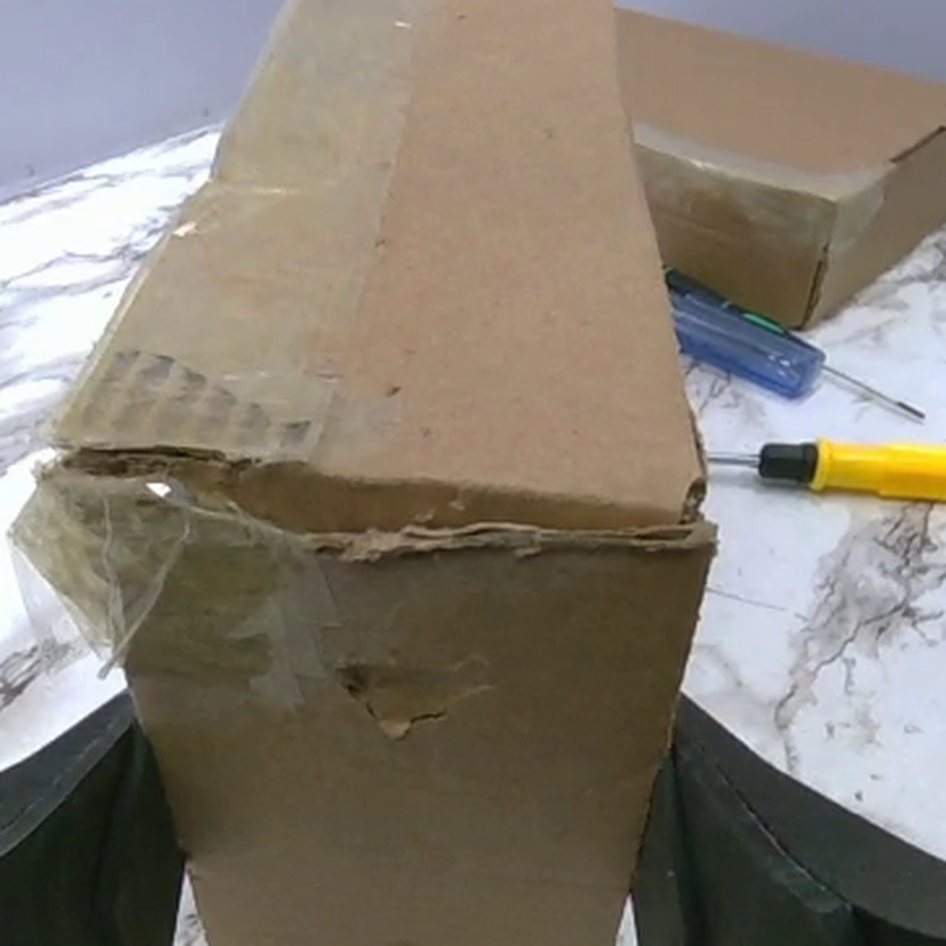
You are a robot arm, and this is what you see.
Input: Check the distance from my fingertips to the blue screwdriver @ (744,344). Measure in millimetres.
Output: 334 mm.
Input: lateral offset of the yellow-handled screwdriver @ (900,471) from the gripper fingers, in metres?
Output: Right 0.170 m.
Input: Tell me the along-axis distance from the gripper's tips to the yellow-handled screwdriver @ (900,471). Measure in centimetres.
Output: 18.7 cm.
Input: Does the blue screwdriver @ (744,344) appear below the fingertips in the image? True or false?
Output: False.
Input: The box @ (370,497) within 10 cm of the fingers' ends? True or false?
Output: True.
